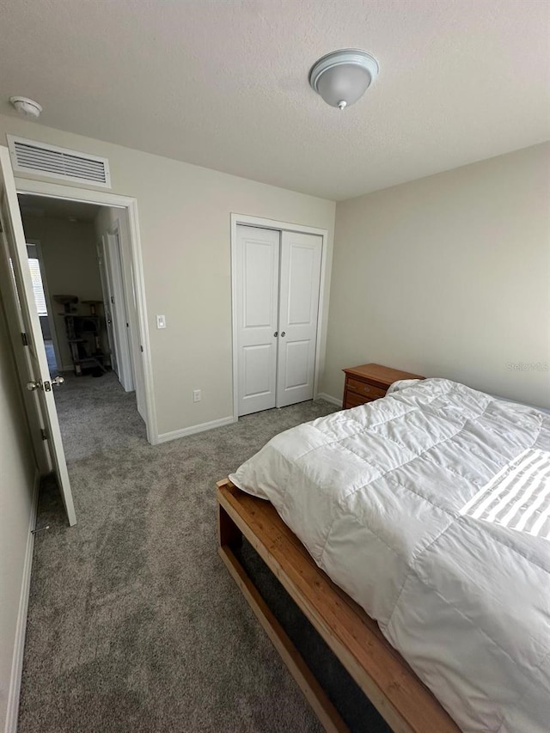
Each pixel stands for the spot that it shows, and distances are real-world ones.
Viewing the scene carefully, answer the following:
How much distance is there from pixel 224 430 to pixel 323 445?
71.7 inches

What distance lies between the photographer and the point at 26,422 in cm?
211

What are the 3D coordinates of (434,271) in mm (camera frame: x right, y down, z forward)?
(1368, -818, 2543)

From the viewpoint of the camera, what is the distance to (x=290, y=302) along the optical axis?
3309mm

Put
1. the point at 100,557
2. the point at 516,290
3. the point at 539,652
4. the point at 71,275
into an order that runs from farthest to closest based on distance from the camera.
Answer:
the point at 71,275 > the point at 516,290 > the point at 100,557 > the point at 539,652

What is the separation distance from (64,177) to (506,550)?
114 inches

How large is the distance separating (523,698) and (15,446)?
7.32 feet

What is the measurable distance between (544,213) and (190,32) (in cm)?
224

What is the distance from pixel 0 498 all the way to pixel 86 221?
16.1 feet

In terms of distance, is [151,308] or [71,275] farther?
[71,275]

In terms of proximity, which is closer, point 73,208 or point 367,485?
point 367,485

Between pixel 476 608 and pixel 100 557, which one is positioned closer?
pixel 476 608

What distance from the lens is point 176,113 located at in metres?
1.66

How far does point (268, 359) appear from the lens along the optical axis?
3.36 m

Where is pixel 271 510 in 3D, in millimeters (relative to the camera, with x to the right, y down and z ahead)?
(-18, 675, 1394)

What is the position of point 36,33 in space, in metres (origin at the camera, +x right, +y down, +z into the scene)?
(-0.92, -1.29, 1.15)

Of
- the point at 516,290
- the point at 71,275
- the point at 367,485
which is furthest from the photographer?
the point at 71,275

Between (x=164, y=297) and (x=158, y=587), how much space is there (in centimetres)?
199

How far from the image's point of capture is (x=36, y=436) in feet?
7.22

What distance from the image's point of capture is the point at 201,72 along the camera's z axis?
4.41ft

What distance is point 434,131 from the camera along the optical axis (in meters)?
1.79

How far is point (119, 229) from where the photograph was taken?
2.85m

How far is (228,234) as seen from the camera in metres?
2.70
